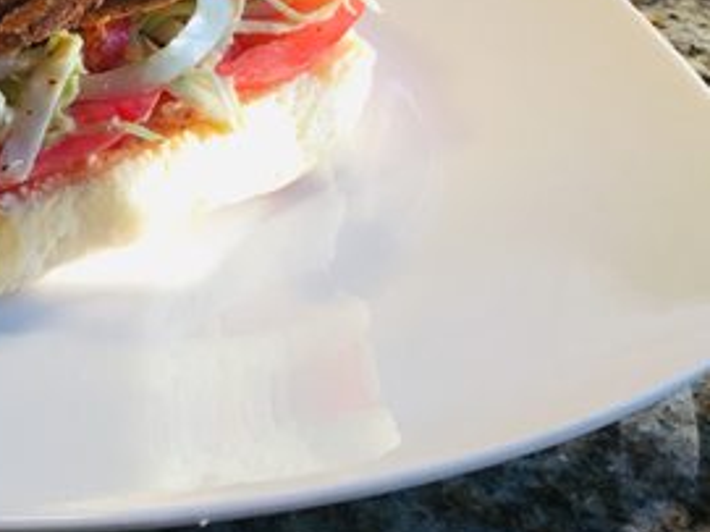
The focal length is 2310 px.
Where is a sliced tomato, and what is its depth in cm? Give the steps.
Pixel: (286, 51)
Endpoints: (231, 79), (362, 9)
Apparent span = sqrt((362 - 231)^2 + (79 - 9)^2) = 149 px
True span: about 2.7 cm
Depth = focal length * true span / apparent span = 2310 * 2.7 / 149 = 41.9 cm
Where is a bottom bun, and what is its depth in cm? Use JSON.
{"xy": [132, 182], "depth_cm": 39.8}
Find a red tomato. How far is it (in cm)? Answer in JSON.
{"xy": [53, 153], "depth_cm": 39.4}
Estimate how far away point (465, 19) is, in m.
0.456
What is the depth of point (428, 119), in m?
0.431
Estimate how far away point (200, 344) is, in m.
0.370
